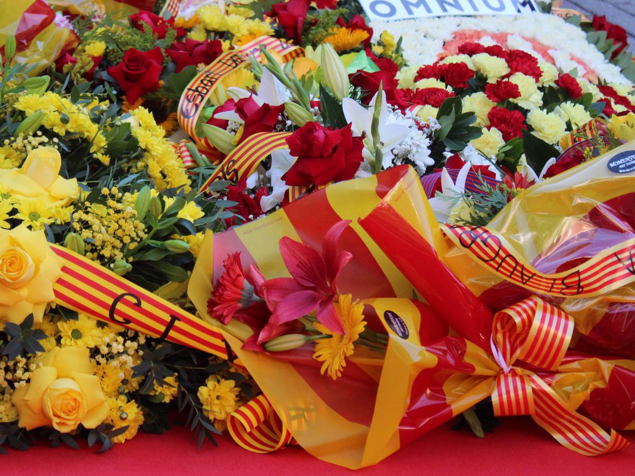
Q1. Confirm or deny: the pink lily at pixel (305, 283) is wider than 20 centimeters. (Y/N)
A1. N

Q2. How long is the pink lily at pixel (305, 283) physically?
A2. Best guess, 15 centimeters.

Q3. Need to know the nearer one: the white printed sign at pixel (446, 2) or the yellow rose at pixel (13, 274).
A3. the yellow rose

